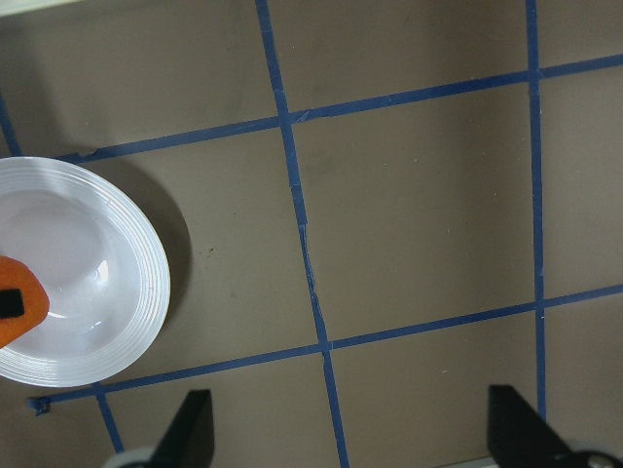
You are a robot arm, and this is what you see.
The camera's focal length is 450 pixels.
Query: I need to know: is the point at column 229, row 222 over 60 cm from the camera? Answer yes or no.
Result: no
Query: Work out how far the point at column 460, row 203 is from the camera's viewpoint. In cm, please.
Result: 45.3
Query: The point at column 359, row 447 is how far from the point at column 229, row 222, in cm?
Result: 30.5
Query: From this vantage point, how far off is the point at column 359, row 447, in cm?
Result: 52.8
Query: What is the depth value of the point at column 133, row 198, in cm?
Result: 43.1
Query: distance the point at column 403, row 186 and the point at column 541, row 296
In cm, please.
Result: 20.0
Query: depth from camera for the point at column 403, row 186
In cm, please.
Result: 44.4
